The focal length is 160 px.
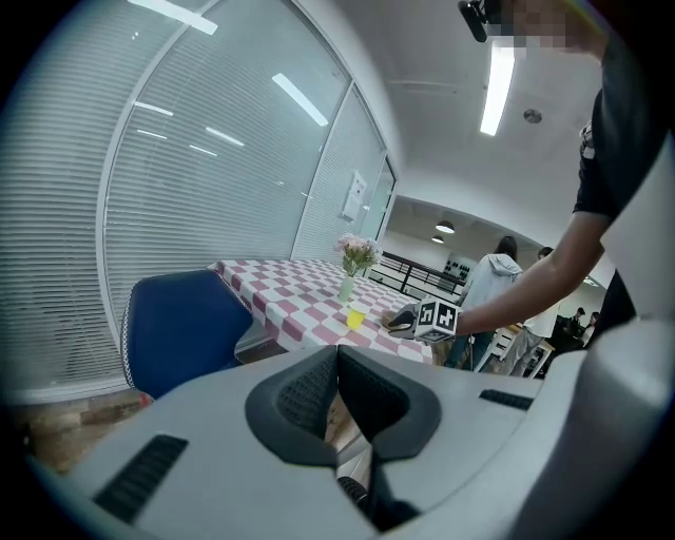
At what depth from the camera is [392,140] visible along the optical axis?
193.9cm

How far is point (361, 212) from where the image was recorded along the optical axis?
6.411ft

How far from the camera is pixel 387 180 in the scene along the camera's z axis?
2.456 metres

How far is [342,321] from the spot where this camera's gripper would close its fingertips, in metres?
0.500

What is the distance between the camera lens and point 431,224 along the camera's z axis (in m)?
4.474

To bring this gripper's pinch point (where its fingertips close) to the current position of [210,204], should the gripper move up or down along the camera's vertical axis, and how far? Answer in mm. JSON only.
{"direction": "up", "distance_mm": 363}

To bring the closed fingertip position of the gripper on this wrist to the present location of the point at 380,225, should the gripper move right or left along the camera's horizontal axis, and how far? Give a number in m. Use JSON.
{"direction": "right", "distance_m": 0.730}

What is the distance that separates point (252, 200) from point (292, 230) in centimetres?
38.3

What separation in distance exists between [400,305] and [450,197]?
8.795 ft

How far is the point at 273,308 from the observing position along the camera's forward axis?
1.688ft

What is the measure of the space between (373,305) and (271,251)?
2.484 feet

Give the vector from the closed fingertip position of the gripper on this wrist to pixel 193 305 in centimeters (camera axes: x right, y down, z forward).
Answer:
(-46.7, 6.5, 27.8)

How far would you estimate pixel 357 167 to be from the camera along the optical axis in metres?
1.514

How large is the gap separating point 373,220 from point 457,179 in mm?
1873

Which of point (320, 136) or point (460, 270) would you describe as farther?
point (460, 270)

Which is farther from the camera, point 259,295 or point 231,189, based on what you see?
point 231,189

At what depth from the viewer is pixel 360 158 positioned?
150.7 centimetres

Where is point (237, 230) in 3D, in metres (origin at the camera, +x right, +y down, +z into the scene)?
(-0.573, -0.209, 0.791)

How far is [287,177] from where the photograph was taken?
93.1 centimetres

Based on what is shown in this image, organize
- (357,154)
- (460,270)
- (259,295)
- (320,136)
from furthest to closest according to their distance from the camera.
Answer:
(460,270), (357,154), (320,136), (259,295)

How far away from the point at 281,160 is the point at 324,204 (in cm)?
54.1

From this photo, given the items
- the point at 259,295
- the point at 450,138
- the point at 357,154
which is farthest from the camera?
the point at 450,138

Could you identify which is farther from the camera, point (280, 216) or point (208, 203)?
point (280, 216)

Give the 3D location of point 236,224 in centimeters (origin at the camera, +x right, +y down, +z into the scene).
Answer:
(-57.0, -24.1, 77.4)

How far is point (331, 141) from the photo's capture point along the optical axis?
1096 mm

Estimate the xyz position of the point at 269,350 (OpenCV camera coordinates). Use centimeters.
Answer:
(-60.5, 71.4, 121.1)

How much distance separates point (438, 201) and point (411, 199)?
19.92 inches
